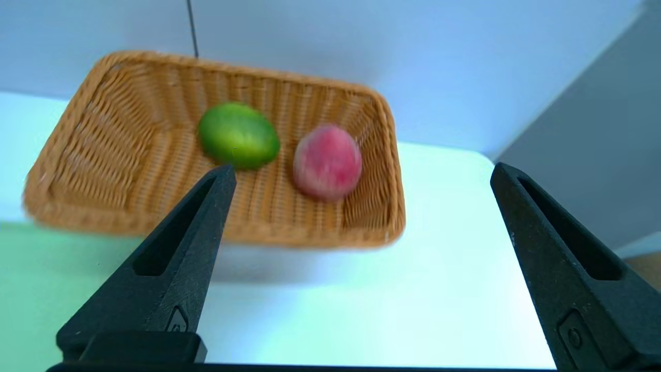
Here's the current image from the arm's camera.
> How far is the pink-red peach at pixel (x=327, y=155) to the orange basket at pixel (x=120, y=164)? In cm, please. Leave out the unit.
20.2
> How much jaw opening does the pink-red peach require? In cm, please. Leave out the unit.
6.8
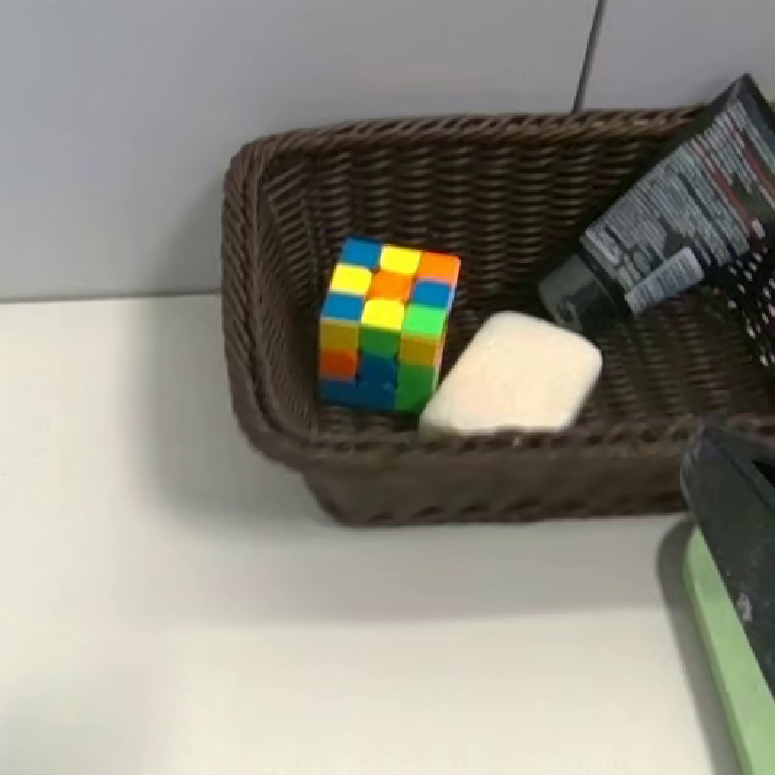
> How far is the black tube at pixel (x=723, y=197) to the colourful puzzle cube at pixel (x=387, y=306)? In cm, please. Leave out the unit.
16.5
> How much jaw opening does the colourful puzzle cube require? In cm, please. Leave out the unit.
5.6
